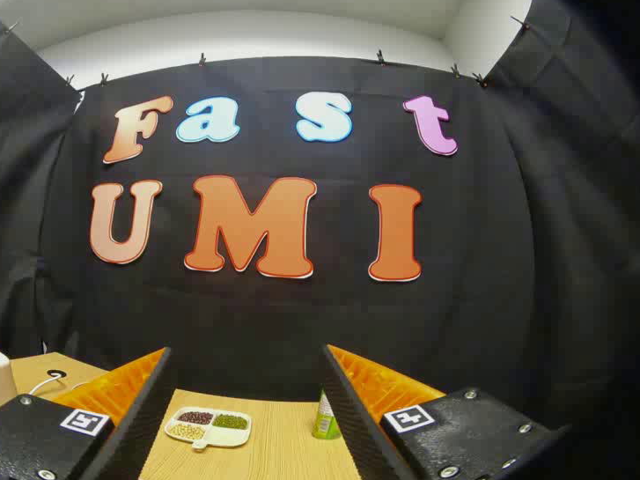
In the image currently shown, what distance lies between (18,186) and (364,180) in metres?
1.266

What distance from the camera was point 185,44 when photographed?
955mm

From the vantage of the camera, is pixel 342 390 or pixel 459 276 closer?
pixel 342 390

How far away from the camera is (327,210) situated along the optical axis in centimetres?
78.6

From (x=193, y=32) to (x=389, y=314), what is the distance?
5.321 feet

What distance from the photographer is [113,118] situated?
856 mm

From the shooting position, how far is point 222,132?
0.833 metres

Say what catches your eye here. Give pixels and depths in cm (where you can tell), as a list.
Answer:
- small green bottle (327, 420): 41.3 cm
- white divided dish (209, 427): 39.4 cm
- wooden table (267, 471)

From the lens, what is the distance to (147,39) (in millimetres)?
961

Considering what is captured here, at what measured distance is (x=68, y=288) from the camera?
0.747 meters

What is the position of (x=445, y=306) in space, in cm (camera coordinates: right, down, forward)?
(36.8, 21.1, 75.7)

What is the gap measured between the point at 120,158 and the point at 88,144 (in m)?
0.233

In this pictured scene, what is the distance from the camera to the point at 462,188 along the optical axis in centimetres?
82.3

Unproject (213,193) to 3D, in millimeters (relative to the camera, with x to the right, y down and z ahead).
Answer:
(-304, -156, 784)

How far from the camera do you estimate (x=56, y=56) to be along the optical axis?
91.8 cm

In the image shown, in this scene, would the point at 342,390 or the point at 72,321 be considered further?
the point at 72,321

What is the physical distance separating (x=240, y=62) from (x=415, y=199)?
88.6cm

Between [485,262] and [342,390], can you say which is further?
[485,262]
